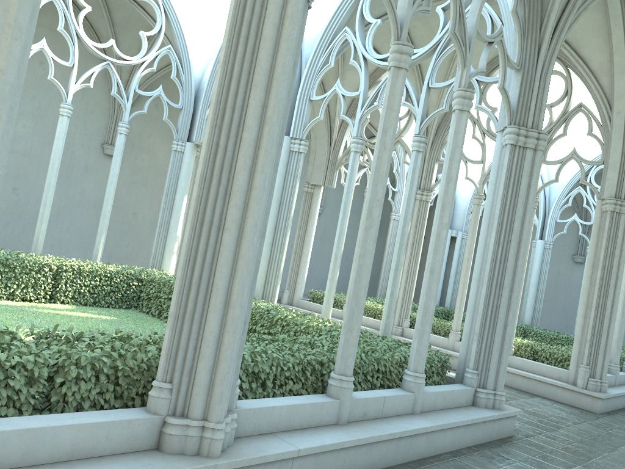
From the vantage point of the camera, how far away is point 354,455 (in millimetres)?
4819

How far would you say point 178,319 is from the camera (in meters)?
3.79

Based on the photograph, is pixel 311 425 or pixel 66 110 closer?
pixel 311 425

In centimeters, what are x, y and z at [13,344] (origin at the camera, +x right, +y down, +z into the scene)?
(-202, 74, 366)

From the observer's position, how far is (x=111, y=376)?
396 centimetres

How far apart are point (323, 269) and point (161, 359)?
64.9 feet

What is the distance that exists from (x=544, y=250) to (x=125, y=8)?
15.9 m

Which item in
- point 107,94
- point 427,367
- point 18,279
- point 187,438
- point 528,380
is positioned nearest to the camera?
point 187,438

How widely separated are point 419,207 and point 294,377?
9.19 meters

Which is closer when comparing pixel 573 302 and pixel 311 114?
pixel 311 114

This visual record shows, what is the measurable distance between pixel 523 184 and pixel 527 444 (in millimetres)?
3380

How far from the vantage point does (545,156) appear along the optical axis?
11905 mm

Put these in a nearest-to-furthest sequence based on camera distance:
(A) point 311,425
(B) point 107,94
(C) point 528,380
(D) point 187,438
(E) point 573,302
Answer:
(D) point 187,438
(A) point 311,425
(C) point 528,380
(B) point 107,94
(E) point 573,302

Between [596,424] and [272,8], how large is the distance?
8608 millimetres

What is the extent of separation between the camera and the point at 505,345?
7.10m

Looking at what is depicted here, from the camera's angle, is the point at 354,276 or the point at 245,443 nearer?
the point at 245,443

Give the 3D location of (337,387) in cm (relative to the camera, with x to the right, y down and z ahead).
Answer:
(24, 144, 509)

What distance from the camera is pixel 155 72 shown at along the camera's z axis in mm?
16387

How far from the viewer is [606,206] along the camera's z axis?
34.5ft

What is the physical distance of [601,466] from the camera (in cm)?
662

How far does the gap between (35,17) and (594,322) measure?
34.6ft

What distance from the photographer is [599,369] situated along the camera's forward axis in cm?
1037

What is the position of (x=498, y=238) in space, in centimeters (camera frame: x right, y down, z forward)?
(245, 5, 714)
